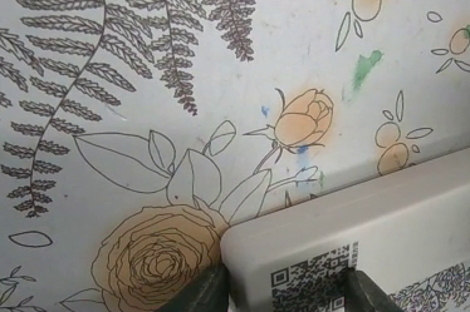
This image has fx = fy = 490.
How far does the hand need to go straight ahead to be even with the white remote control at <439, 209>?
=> about 19 millimeters
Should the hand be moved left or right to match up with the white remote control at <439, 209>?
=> right
